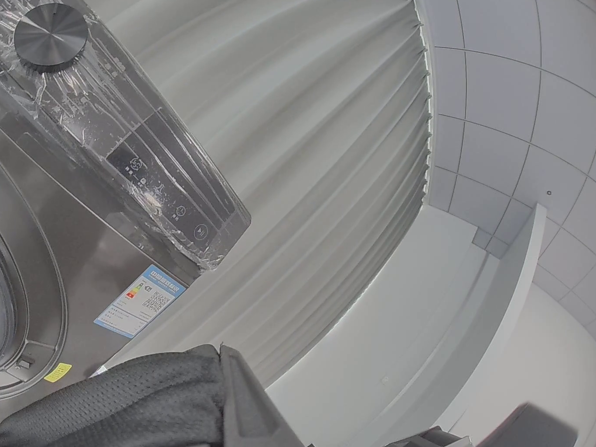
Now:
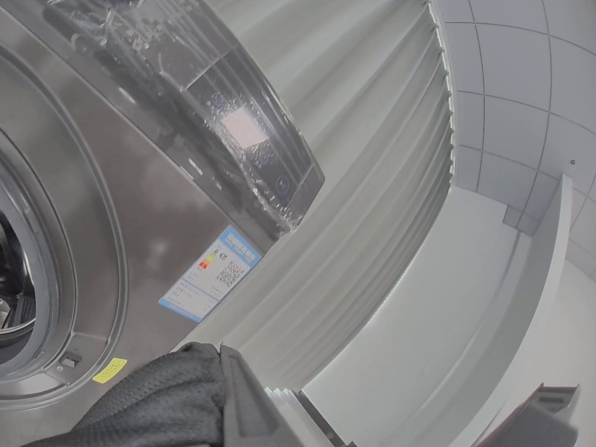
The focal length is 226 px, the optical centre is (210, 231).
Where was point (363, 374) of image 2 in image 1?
[324, 380]
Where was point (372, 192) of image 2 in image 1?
[337, 210]
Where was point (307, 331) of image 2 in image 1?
[267, 336]
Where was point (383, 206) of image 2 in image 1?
[348, 222]
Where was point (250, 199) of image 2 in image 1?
[169, 244]
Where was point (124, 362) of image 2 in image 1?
[69, 366]
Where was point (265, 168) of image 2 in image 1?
[182, 220]
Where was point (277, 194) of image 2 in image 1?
[194, 241]
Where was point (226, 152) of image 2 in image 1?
[142, 209]
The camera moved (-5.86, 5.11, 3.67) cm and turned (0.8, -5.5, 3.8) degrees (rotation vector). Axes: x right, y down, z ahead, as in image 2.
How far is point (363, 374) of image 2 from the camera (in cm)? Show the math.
Match in image 1: (324, 380)
Lens distortion: too large to triangulate
Depth ≈ 161.5 cm
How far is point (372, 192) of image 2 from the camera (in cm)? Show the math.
Match in image 1: (337, 210)
Lens distortion: too large to triangulate
Depth ≈ 100.2 cm
